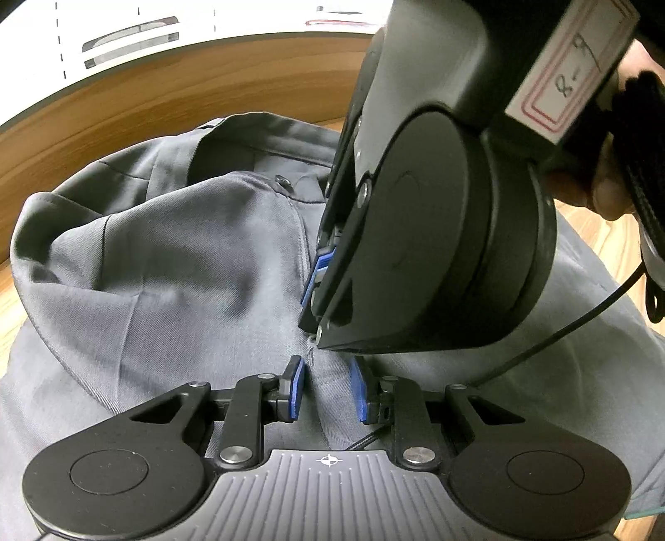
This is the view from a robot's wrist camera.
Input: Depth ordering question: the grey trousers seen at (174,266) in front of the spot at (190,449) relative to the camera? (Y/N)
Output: N
